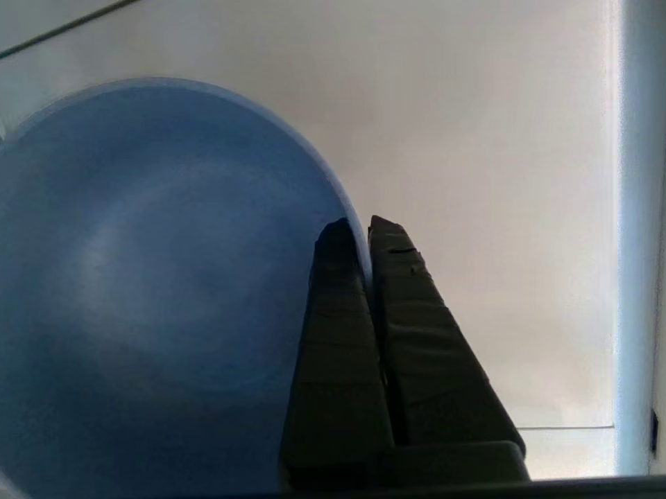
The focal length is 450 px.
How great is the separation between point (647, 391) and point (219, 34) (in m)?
0.33

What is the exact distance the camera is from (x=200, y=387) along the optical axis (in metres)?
0.16

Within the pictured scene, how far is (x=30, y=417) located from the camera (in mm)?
140

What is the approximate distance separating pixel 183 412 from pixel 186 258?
55 millimetres

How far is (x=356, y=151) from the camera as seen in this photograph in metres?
0.24

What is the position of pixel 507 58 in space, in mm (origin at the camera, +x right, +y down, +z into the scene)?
(76, -84, 199)

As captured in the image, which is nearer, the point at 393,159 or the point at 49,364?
the point at 49,364

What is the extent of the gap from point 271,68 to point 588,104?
0.15 m

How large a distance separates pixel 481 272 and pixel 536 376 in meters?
0.09

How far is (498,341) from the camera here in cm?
28.8

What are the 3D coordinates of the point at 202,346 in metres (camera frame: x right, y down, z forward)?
(-0.049, 0.036, 0.166)

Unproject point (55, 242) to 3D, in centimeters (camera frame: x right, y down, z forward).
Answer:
(-9.4, -0.2, 15.2)

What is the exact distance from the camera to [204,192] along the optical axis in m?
0.16

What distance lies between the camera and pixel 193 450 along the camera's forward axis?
0.509ft

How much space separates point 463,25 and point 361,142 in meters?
0.07

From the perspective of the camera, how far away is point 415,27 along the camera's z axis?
199 mm

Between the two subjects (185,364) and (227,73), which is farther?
(227,73)

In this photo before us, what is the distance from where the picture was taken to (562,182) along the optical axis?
224mm

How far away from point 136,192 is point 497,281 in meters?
0.20

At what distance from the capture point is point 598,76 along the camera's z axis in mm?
195
